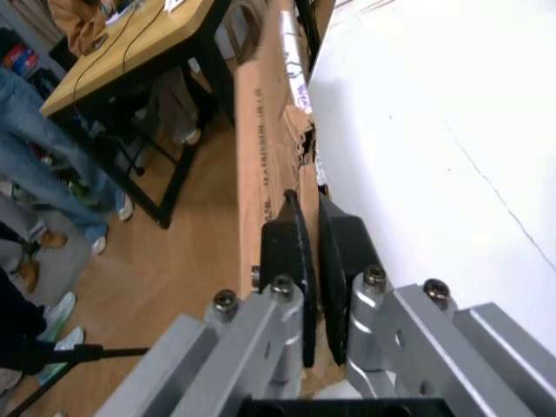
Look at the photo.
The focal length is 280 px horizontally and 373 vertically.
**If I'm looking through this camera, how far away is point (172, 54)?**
about 80.8 cm

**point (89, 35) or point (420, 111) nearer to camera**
point (420, 111)

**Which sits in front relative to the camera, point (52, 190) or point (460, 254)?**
point (460, 254)

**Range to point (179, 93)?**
about 163.7 cm

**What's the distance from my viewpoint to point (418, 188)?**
about 17.4 cm

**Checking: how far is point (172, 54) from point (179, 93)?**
about 88.6 cm

